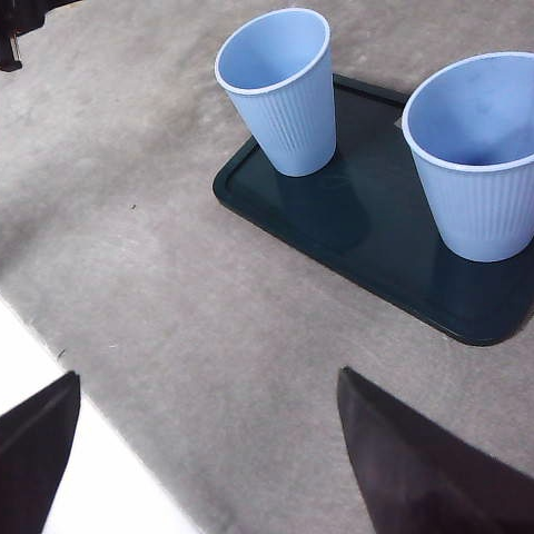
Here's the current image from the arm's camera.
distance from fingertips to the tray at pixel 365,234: 11 inches
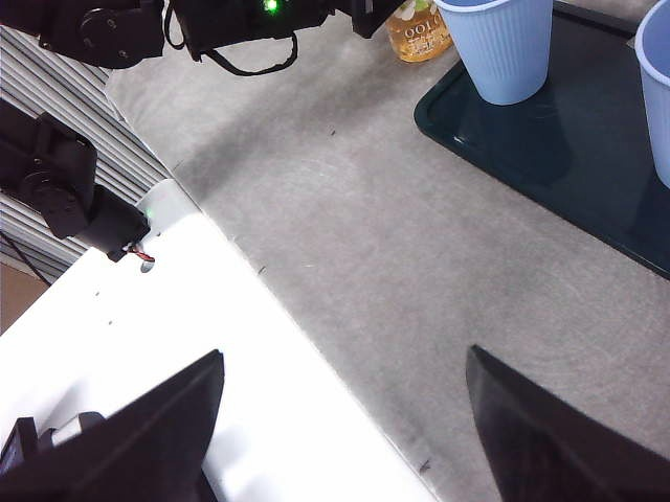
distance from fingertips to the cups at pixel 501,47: 12 inches
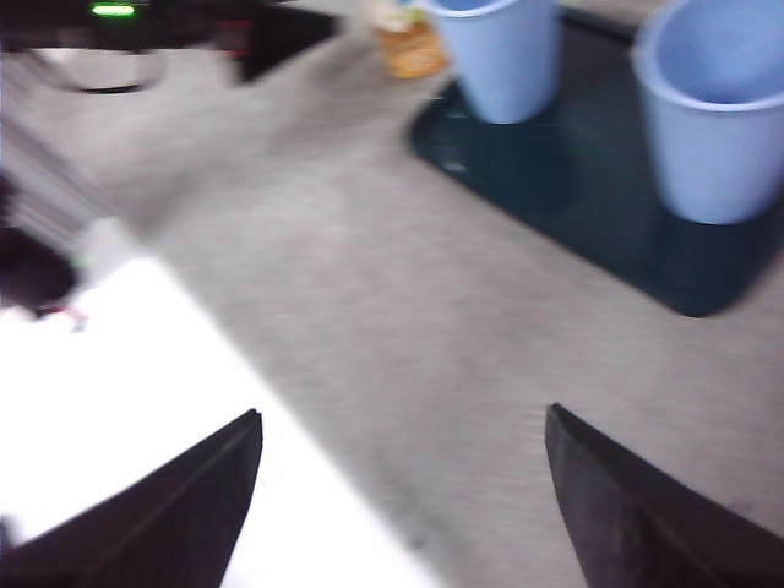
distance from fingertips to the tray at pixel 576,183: 11 inches
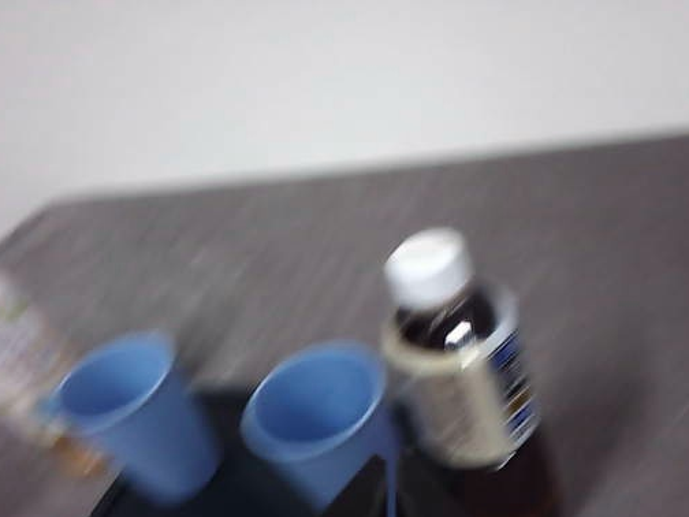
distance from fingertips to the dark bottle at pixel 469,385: 6 inches
